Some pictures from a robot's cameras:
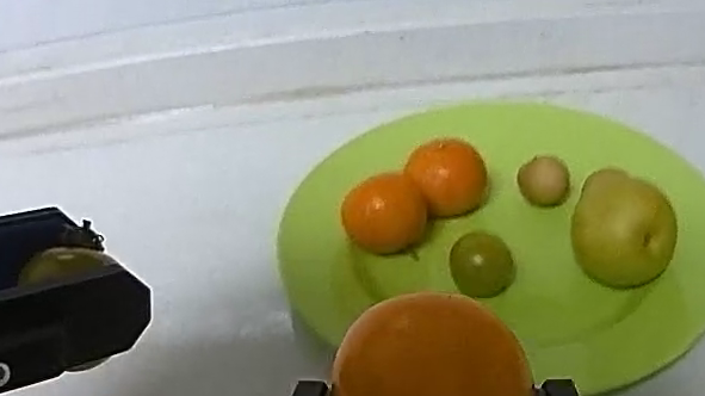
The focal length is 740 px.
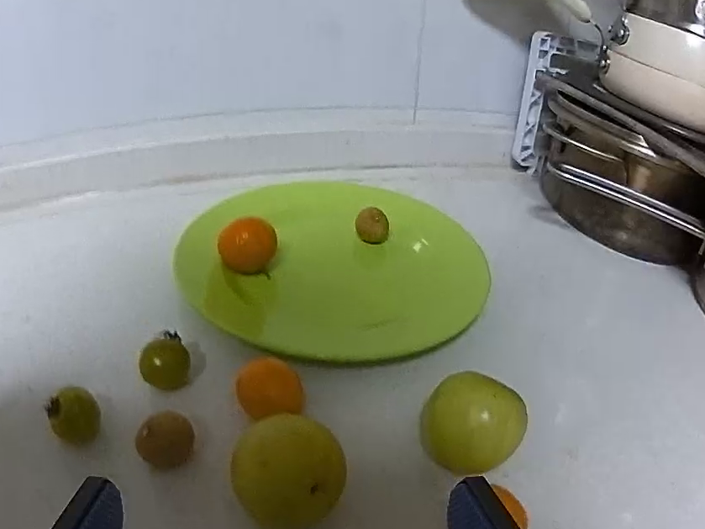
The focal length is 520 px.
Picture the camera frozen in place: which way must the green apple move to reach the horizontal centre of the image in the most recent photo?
left
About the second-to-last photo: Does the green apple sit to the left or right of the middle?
right
